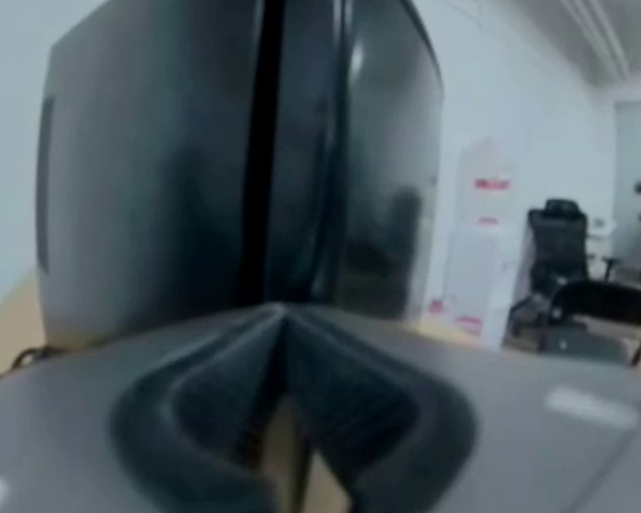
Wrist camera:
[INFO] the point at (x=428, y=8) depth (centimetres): 121.3
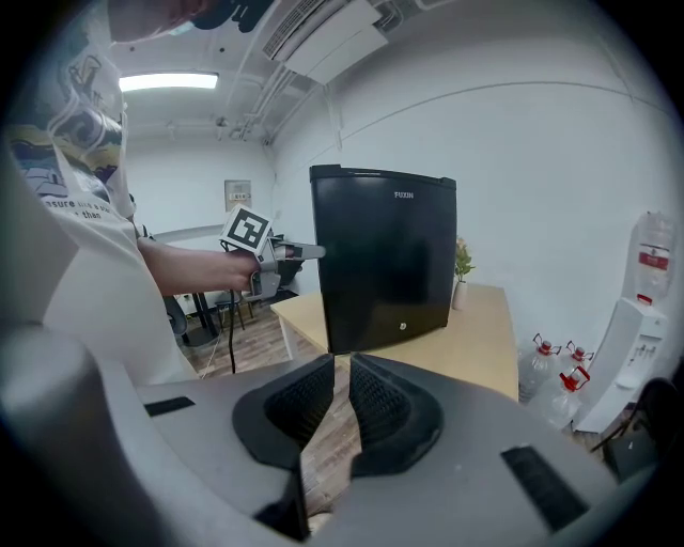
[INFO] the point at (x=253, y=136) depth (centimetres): 200.5
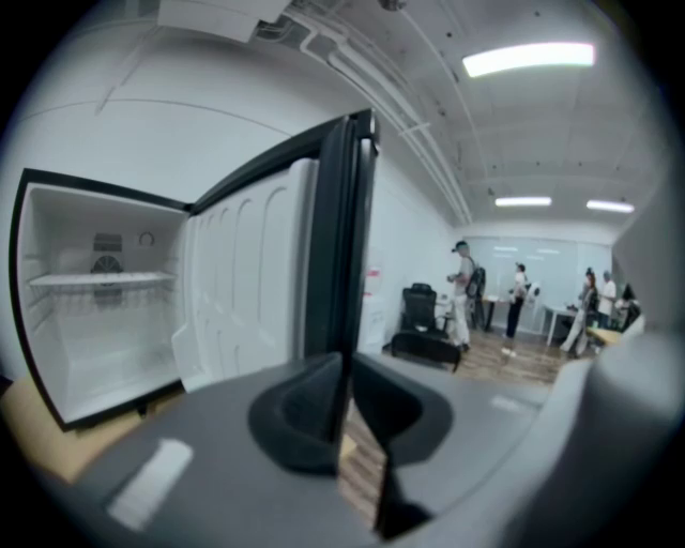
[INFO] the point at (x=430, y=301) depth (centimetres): 214.2
